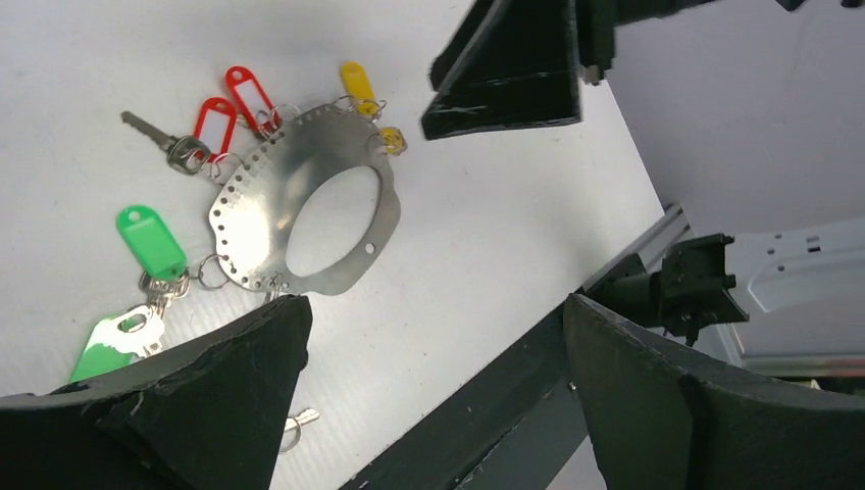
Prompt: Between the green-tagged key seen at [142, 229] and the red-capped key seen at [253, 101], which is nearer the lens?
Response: The green-tagged key.

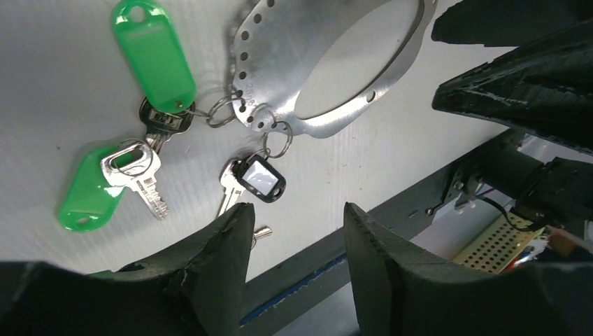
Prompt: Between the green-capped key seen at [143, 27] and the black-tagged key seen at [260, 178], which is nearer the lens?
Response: The green-capped key.

